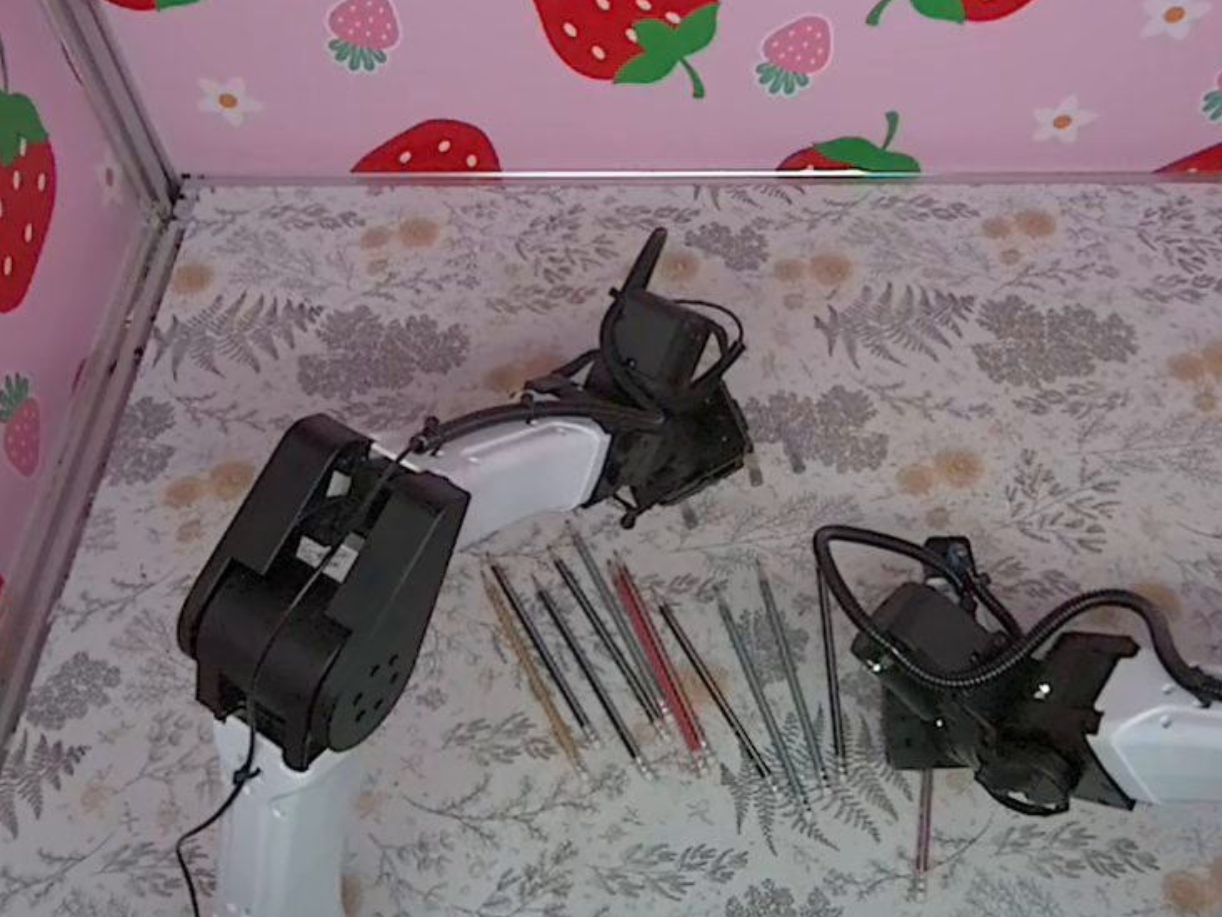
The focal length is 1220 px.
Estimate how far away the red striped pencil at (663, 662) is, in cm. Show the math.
Edge pixels: (619, 564), (707, 759)
Real size ~ 16.3 cm
Apparent size = sqrt((707 - 619)**2 + (759 - 564)**2) = 214 px
Distance = focal length * real size / apparent size = 1220 * 16.3 / 214 = 92.9 cm
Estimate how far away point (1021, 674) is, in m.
0.672
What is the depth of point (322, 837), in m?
0.609
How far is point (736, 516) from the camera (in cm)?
100.0
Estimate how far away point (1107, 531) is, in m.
0.996
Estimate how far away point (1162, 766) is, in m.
0.586
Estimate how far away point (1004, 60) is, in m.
1.165
